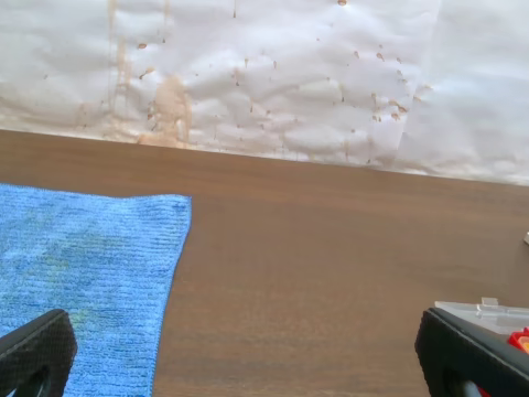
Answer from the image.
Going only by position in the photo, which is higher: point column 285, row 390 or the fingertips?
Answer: The fingertips.
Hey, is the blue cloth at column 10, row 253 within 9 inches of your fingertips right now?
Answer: No.
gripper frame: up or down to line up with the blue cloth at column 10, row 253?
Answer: Down.
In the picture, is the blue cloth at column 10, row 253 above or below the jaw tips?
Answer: Above.
